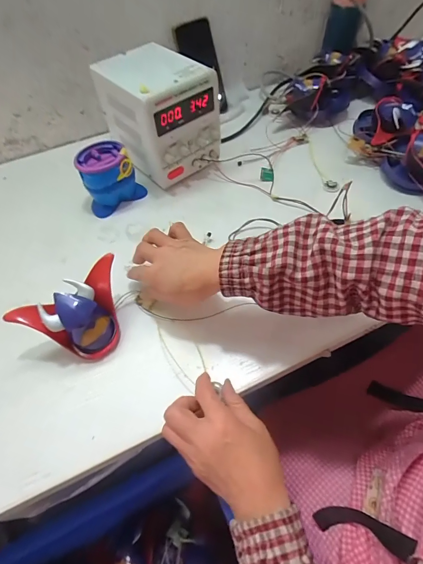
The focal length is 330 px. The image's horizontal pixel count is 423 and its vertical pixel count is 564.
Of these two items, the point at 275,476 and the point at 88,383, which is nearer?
the point at 275,476

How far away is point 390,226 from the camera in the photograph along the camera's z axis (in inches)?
11.12

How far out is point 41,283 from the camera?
46.2 cm

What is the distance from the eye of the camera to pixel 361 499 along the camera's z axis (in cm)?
42.2

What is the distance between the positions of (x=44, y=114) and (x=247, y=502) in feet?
2.273

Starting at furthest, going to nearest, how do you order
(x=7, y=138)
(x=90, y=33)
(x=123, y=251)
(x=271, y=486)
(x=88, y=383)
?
(x=7, y=138) → (x=90, y=33) → (x=123, y=251) → (x=88, y=383) → (x=271, y=486)

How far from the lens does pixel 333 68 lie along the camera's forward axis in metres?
0.666

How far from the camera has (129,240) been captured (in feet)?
1.646

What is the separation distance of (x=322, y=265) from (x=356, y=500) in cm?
33.2

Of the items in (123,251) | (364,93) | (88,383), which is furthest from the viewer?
(364,93)

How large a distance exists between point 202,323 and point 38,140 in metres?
0.514

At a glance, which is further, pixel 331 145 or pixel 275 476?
pixel 331 145

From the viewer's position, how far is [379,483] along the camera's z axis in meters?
0.404

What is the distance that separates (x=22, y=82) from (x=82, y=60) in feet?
0.361

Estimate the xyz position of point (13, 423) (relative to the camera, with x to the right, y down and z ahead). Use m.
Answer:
(-0.218, 0.155, 0.363)

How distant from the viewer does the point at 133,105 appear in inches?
18.48

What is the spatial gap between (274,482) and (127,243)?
0.366 meters

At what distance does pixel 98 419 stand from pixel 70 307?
12.6cm

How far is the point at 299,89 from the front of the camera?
0.615 metres

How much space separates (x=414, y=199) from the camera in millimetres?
525

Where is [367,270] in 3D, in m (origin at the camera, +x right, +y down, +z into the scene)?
(0.129, -0.010, 0.274)

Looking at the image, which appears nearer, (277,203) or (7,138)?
(277,203)

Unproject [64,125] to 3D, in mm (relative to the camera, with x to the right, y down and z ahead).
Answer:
(-286, -304, 642)
